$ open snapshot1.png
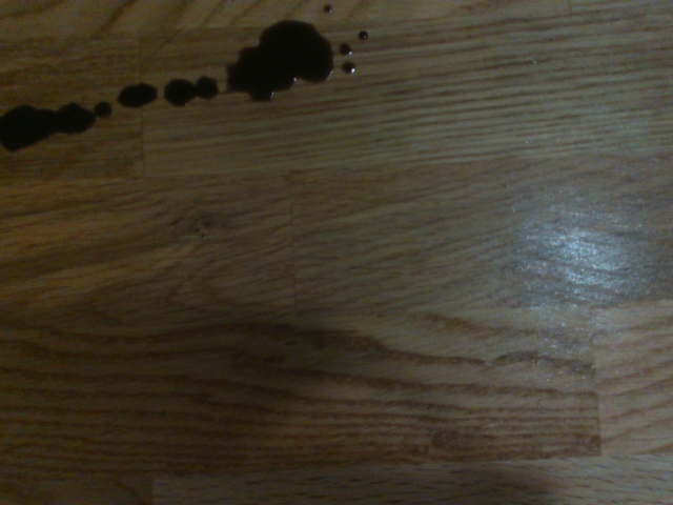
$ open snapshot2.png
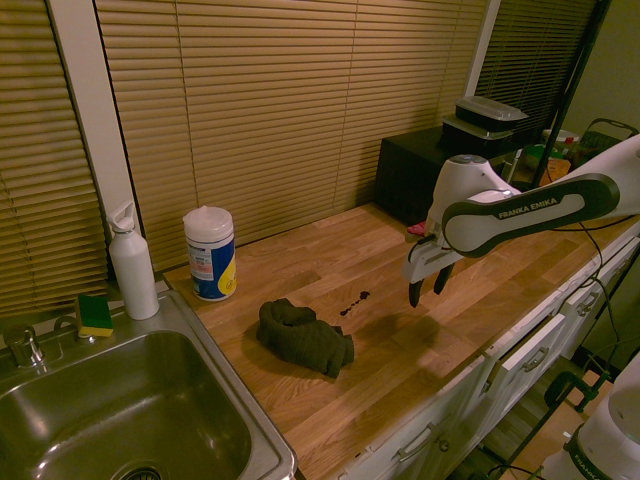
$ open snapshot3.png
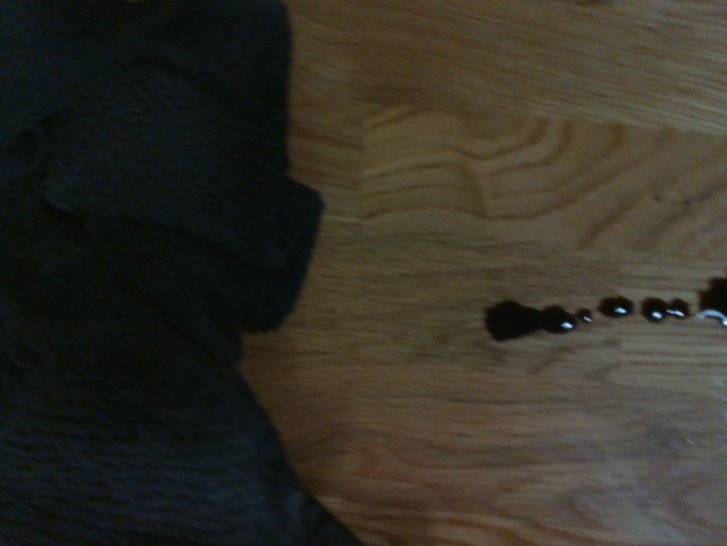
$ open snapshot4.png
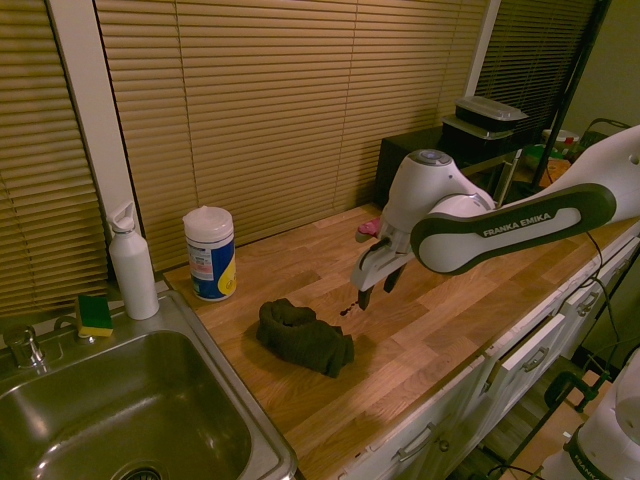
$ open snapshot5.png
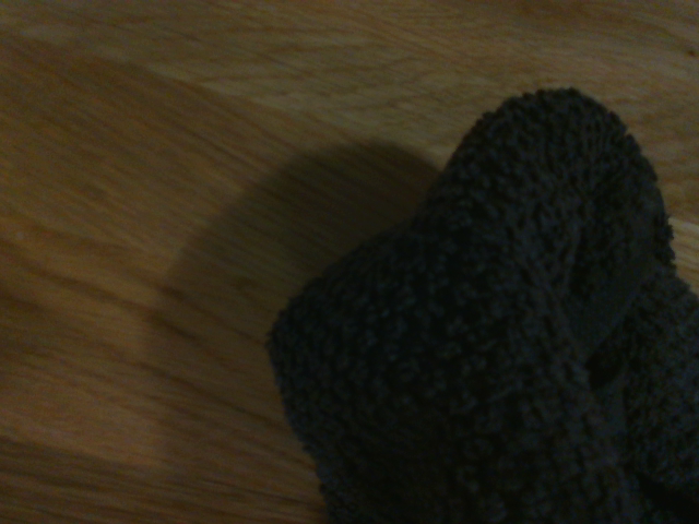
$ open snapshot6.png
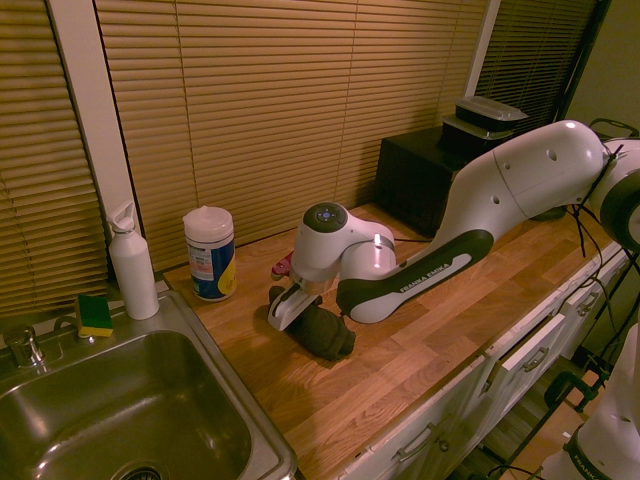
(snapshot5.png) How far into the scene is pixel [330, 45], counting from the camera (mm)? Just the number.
202
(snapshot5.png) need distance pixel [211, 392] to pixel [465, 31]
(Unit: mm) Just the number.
135
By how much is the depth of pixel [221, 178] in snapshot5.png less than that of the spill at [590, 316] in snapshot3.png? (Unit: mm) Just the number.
78
